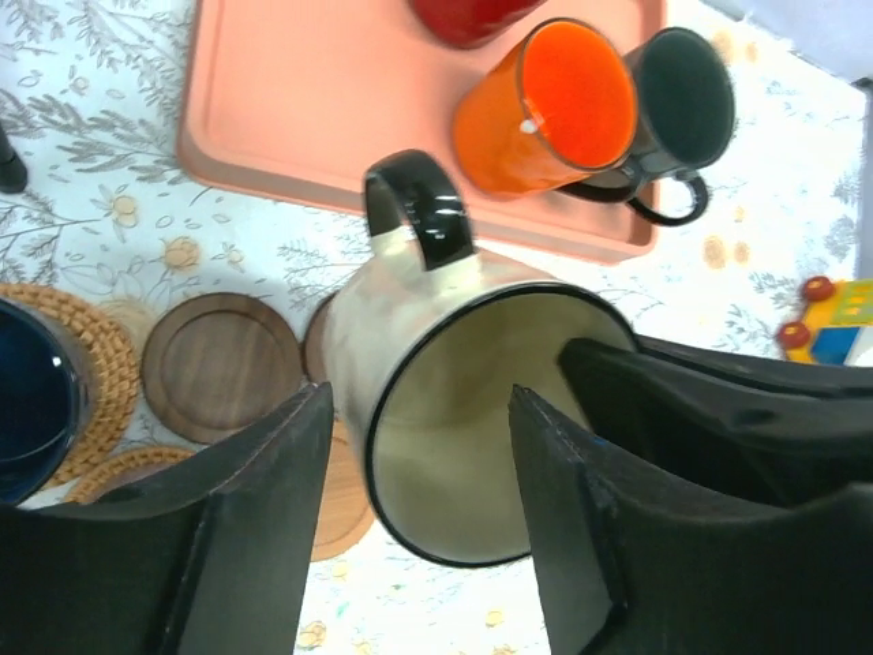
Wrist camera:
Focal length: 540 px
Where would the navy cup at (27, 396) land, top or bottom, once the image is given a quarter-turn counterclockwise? bottom
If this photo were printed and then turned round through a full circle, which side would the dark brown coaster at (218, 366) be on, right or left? left
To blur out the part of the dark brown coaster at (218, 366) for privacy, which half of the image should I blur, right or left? left
